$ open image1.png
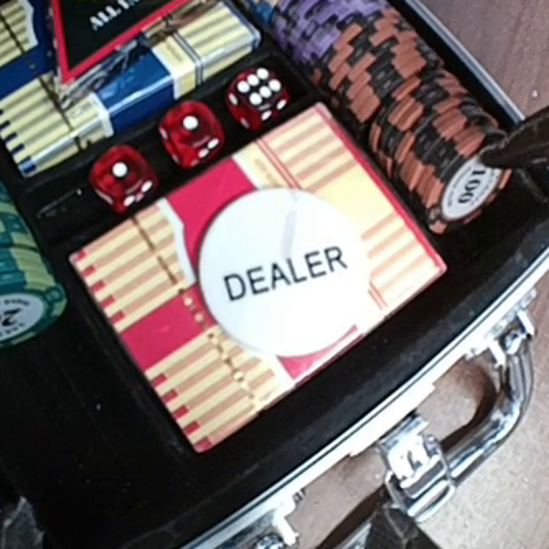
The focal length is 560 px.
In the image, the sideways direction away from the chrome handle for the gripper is left.
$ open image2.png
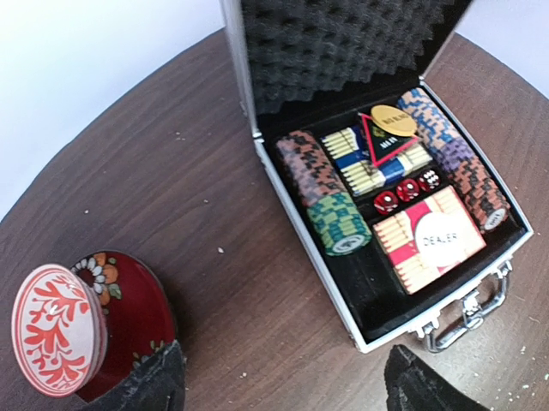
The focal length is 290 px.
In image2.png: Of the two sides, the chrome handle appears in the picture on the right.
